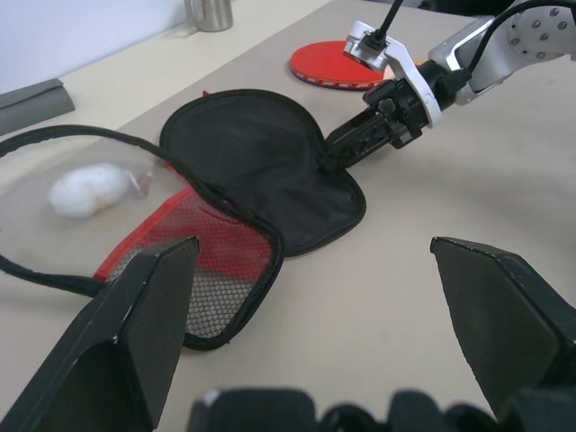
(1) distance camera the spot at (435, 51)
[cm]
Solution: It's 30.3 centimetres away.
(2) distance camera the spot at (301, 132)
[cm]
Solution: It's 40.2 centimetres away.
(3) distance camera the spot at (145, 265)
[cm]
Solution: It's 7.3 centimetres away.
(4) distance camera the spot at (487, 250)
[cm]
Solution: It's 8.0 centimetres away.
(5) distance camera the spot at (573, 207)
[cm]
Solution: It's 32.4 centimetres away.
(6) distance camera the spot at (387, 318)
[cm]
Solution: It's 25.5 centimetres away.
